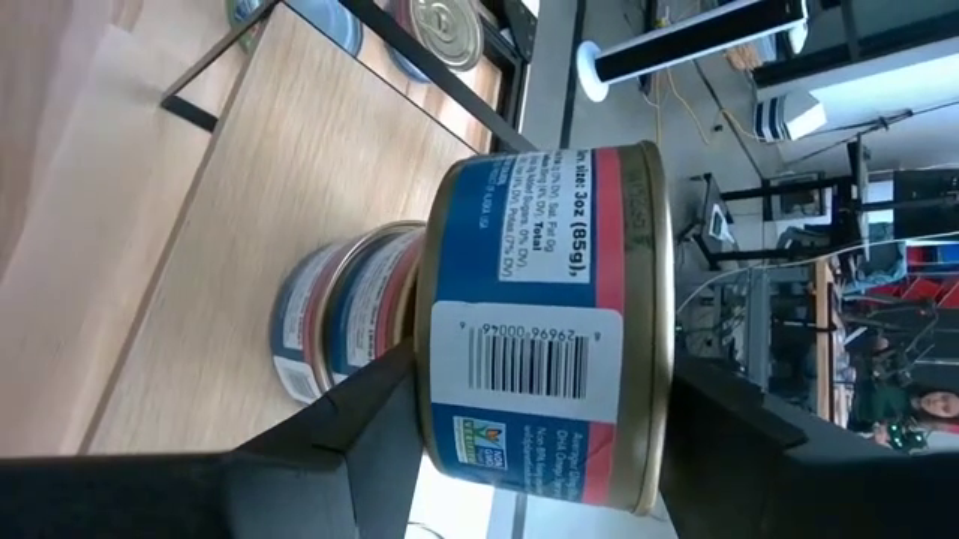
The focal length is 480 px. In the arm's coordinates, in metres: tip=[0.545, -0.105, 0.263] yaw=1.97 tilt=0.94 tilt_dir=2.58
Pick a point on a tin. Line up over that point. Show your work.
Tin: pixel (534, 324)
Spot straight below the gripper: (285, 341)
Offset right in the picture ≈ -0.024 m (measured in the arm's xy plane; from this camera angle, the point appears right of the landing spot)
Offset up in the picture ≈ 0.006 m
Picture right, in the arm's axes = (cos(yaw), sin(yaw)) = (cos(1.97), sin(1.97)) = (-0.389, 0.921)
Picture up, in the arm's axes = (-sin(yaw), cos(yaw)) = (-0.921, -0.389)
Move = offset right × picture right + offset up × picture up = -0.024 × (-0.389, 0.921) + 0.006 × (-0.921, -0.389) = (0.004, -0.024) m
Target = tip + move = (0.545, -0.105) + (0.004, -0.024) = (0.549, -0.129) m
Length of the move = √(0.004² + (-0.024)²) = 0.024 m
Lined up already (within 0.02 m)? 0.024 ≥ 0.02, so no
